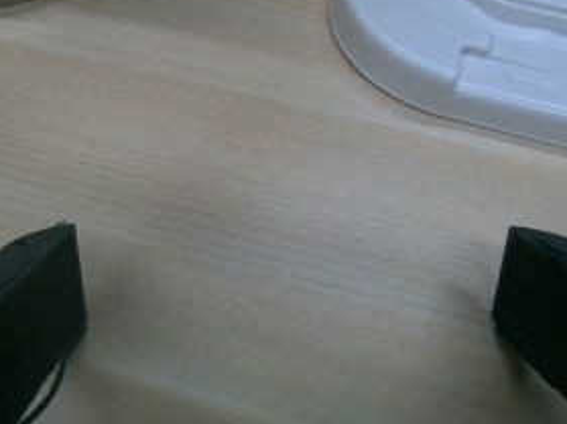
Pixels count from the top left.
Operator: Give me the depth of the spot at 318,317. I need it in centimetres. Return JSON.
Robot: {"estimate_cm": 9.8}
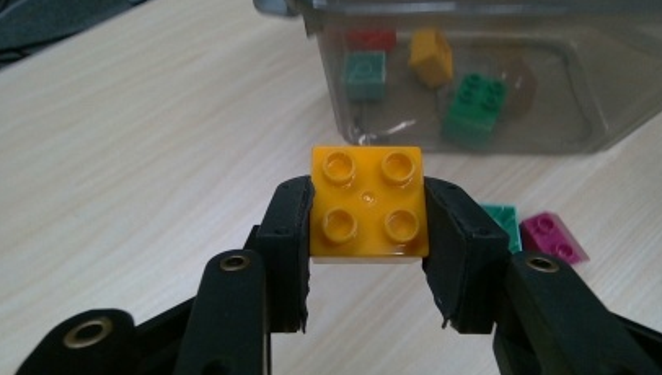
Operator: Give me the depth of the yellow-orange brick at 367,204. I need it in centimetres. Return JSON.
Robot: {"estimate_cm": 10.2}
